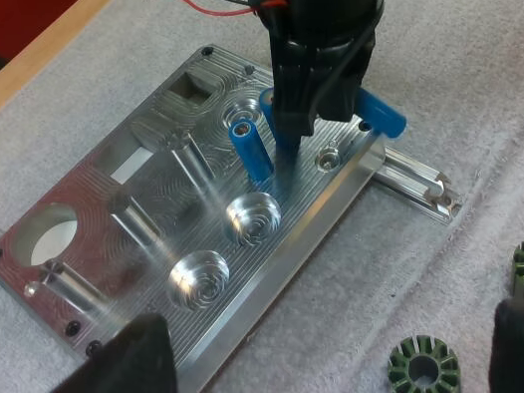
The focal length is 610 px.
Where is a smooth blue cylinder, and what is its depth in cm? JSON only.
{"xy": [244, 134], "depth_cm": 38.3}
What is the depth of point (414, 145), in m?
0.479
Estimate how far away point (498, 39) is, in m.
0.522
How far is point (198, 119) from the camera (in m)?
0.466
